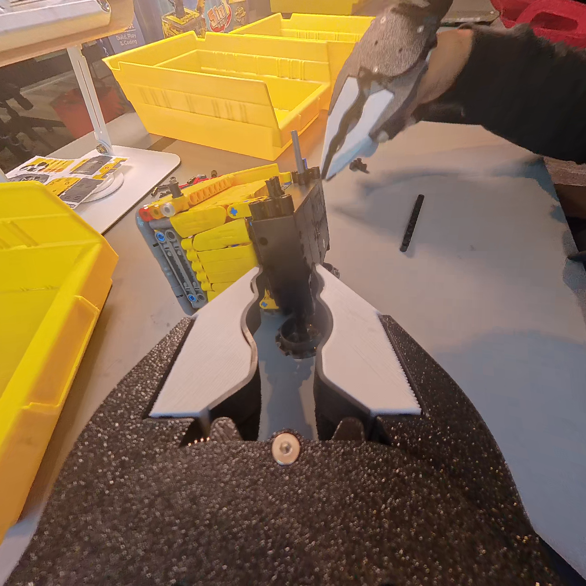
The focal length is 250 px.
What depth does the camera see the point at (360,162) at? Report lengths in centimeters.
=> roughly 36.9 cm
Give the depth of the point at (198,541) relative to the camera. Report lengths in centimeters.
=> roughly 4.0 cm
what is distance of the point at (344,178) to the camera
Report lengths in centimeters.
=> roughly 35.6 cm
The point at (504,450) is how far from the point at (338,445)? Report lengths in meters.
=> roughly 0.187 m
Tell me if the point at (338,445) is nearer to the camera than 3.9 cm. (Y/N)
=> N
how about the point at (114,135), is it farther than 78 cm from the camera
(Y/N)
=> N
